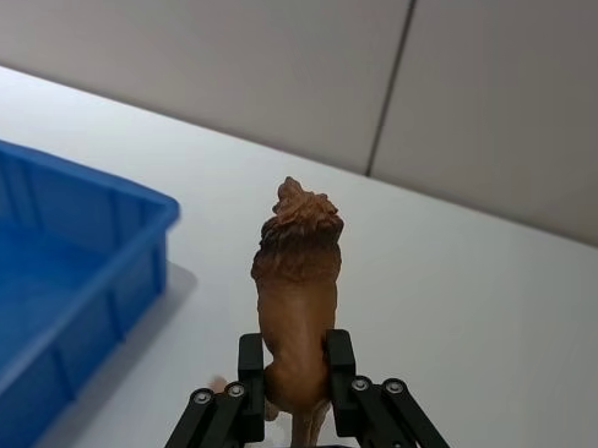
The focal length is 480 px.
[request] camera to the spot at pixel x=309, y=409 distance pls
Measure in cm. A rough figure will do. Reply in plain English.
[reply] The spot at pixel x=309, y=409 lies at roughly 16 cm from the camera.
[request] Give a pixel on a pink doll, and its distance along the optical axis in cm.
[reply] I don't see the pink doll anywhere in the frame.
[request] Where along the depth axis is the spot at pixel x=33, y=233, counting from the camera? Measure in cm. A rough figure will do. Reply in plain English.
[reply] From the viewpoint of this photo, the spot at pixel x=33, y=233 is 37 cm away.
